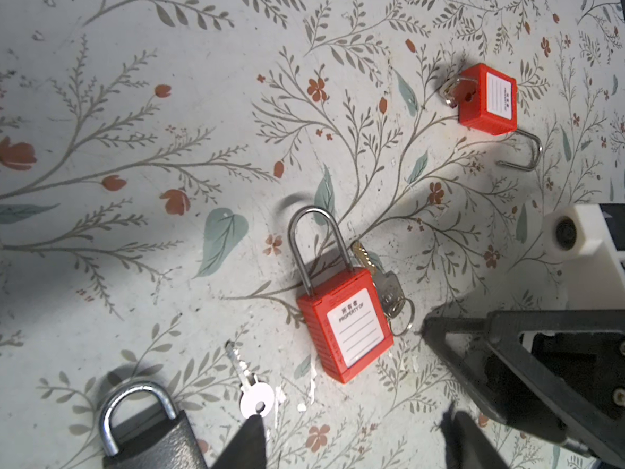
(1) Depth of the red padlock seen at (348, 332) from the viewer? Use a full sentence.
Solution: The red padlock seen at (348, 332) sits 18.8 centimetres from the camera.
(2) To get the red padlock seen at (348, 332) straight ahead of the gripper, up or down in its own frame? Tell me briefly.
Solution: It's down.
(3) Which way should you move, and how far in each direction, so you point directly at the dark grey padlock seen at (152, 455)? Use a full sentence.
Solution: For a straight-on approach to the dark grey padlock seen at (152, 455), shift the end effector 8.1 centimetres to the left and 5.3 centimetres down.
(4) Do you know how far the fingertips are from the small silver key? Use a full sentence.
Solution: The Euclidean distance from the gripper fingertips to the small silver key is 10.2 centimetres.
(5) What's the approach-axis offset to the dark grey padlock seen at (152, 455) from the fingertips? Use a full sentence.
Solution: Projected onto the approach axis, the distance from the fingertips to the dark grey padlock seen at (152, 455) comes to 3.0 centimetres.
